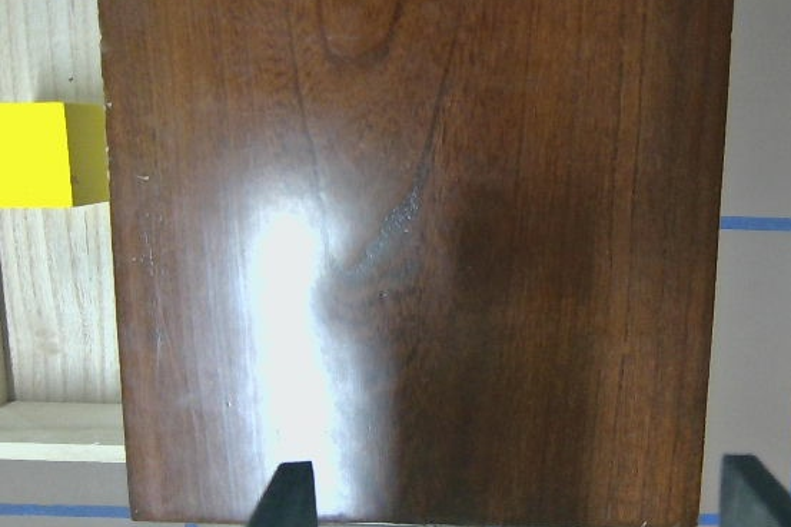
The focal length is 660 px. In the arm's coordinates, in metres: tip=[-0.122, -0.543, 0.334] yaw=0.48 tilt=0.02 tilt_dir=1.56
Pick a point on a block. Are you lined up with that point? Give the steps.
Block: pixel (43, 155)
Going straight down, the gripper lands at: (490, 338)
Gap right in the picture ≈ -0.209 m
Gap up in the picture ≈ 0.084 m
Picture right, in the arm's axes = (cos(yaw), sin(yaw)) = (cos(0.48), sin(0.48)) = (0.887, 0.462)
Picture up, in the arm's axes = (-sin(yaw), cos(yaw)) = (-0.462, 0.887)
Move = gap right × picture right + gap up × picture up = -0.209 × (0.887, 0.462) + 0.084 × (-0.462, 0.887) = (-0.224, -0.022) m
Target = tip + move = (-0.122, -0.543) + (-0.224, -0.022) = (-0.346, -0.565) m
Length of the move = √((-0.224)² + (-0.022)²) = 0.225 m
Lined up (within 0.02 m)? 0.225 ≥ 0.02, so no
